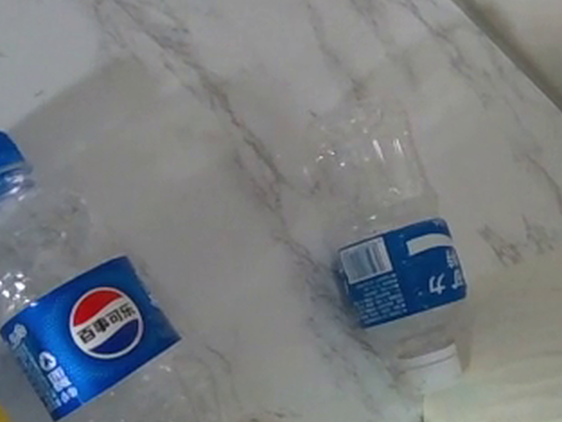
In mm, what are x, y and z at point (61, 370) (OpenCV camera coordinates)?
(-79, 58, 259)

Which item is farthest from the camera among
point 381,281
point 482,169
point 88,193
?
point 482,169

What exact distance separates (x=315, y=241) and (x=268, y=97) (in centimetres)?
8.9

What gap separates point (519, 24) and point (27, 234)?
18.31 inches

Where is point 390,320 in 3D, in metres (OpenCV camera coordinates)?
(0.058, 0.057, 0.363)

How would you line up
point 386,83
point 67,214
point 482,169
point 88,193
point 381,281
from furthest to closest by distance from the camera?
point 482,169 → point 386,83 → point 381,281 → point 88,193 → point 67,214

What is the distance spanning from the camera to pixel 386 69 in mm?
482

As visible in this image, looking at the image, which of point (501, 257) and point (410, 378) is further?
point (501, 257)

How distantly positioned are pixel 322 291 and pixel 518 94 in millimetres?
277

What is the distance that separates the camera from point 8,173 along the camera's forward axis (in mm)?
283

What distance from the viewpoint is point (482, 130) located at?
0.524 metres

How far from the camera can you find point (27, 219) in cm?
28.3

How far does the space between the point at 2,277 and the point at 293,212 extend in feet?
0.569

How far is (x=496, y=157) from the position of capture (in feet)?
1.722

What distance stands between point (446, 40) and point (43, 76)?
309 millimetres

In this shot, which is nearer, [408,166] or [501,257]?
[408,166]

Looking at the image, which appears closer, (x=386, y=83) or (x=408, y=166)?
(x=408, y=166)

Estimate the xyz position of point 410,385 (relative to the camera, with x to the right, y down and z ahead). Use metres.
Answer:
(0.077, 0.104, 0.413)

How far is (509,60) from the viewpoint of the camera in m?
0.572

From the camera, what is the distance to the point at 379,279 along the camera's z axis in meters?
0.364

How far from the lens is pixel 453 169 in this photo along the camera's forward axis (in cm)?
49.2

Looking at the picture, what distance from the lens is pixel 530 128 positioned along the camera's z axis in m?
0.561

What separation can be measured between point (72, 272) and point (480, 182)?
1.074ft
